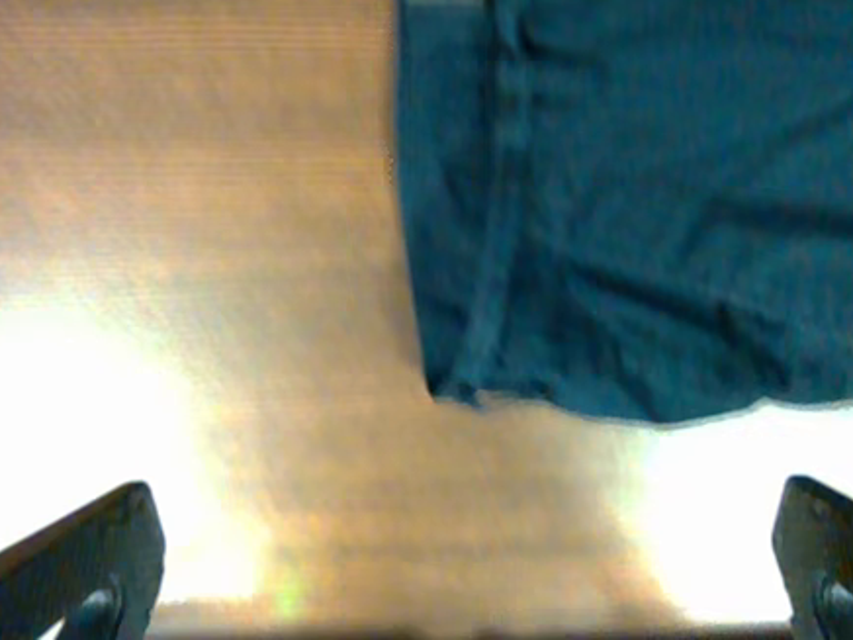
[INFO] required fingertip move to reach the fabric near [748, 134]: 106 mm right, 19 mm up, 174 mm forward
